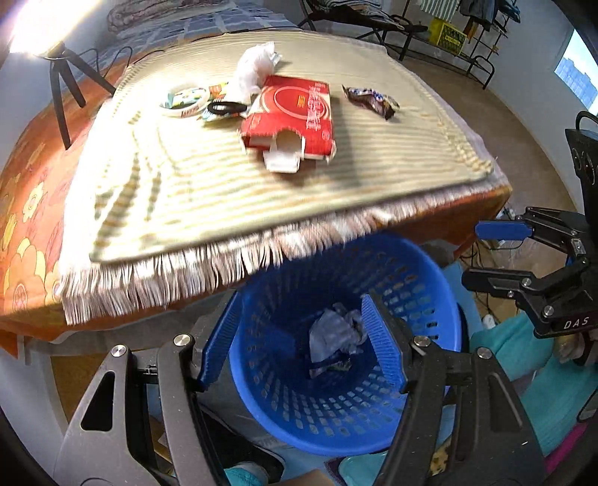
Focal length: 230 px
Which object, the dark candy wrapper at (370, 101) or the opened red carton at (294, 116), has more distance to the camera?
the dark candy wrapper
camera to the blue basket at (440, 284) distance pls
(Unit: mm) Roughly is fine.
around 227 mm
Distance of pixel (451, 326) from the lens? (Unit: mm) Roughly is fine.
around 209 mm
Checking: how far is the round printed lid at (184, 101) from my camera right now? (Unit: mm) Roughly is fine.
around 215 mm
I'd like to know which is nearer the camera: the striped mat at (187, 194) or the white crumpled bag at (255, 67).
the striped mat
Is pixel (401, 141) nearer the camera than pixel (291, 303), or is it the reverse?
pixel (401, 141)
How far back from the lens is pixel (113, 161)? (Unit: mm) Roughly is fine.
around 167 mm
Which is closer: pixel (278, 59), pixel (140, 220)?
pixel (140, 220)
